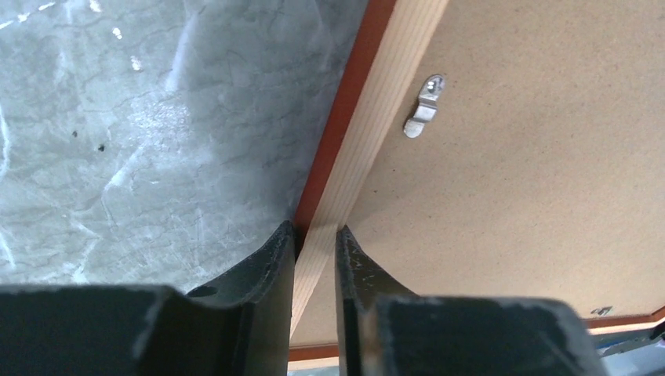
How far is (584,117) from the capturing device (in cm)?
13.9

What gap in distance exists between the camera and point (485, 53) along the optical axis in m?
0.109

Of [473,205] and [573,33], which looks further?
[473,205]

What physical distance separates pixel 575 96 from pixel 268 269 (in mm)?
132

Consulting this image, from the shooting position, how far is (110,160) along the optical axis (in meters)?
0.114

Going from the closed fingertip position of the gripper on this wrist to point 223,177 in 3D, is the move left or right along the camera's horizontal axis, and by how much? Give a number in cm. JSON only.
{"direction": "left", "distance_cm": 3.5}

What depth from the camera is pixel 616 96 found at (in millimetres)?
136

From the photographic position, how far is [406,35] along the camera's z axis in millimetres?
92

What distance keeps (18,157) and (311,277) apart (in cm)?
11.4

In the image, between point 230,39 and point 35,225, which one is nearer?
point 230,39

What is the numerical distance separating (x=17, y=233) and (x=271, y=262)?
102 millimetres

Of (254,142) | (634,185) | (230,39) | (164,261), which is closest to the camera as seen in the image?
(230,39)

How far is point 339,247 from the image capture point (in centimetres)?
11.6

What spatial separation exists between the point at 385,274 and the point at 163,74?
0.086 metres

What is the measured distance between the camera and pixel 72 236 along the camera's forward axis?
131 millimetres

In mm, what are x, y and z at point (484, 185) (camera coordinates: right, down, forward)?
(69, -2, 152)

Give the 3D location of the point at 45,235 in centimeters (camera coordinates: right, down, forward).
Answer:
(-10.9, 1.7, 12.7)

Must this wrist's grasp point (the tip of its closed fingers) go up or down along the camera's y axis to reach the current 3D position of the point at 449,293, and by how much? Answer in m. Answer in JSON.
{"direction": "down", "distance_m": 0.049}

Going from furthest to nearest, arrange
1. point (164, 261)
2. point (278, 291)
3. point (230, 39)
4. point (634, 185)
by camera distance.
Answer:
point (634, 185), point (164, 261), point (230, 39), point (278, 291)

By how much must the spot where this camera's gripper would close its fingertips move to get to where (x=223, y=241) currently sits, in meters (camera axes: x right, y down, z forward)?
(-0.043, 0.006, 0.002)

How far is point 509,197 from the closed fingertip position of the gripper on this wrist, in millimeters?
94

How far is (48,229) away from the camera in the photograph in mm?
126

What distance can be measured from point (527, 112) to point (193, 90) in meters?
0.121

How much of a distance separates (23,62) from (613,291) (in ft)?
1.311

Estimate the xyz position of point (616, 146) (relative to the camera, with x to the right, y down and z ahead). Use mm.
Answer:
(133, -21, 156)

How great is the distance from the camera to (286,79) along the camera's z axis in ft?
0.359

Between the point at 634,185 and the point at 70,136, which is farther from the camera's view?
the point at 634,185
